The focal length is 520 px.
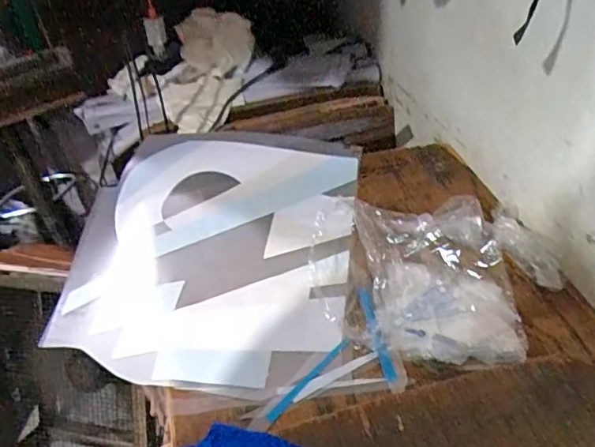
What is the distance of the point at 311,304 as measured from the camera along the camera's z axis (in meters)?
0.79

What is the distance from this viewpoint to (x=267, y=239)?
2.921 feet

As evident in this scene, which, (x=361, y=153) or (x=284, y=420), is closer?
(x=284, y=420)

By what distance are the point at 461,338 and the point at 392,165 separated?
40.8cm

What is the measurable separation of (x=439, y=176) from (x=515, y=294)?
30.9 centimetres

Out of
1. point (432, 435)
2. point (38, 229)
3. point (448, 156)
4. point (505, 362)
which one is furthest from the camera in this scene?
point (38, 229)

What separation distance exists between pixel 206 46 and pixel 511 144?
75.5 cm

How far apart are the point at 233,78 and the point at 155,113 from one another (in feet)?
0.72

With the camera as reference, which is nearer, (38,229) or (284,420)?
(284,420)

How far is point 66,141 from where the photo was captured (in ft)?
6.74

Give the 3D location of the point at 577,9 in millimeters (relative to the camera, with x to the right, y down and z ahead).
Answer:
(352, -270, 656)

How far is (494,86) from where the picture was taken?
894 millimetres

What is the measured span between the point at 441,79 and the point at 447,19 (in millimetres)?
125

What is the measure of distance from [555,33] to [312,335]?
0.53m

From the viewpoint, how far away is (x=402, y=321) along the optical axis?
29.26 inches

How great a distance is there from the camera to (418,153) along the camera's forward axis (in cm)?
106.0

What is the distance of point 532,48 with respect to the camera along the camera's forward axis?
75.5 cm

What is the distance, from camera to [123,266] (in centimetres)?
88.5

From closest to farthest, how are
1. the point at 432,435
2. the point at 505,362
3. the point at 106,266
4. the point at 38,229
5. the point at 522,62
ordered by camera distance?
the point at 432,435 → the point at 505,362 → the point at 522,62 → the point at 106,266 → the point at 38,229

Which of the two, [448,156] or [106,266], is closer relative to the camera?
[106,266]

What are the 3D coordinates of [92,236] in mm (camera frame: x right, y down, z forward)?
(-359, 23, 914)

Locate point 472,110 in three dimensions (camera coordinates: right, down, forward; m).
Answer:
(0.342, -0.220, 1.018)

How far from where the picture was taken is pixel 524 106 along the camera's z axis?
81.3 centimetres
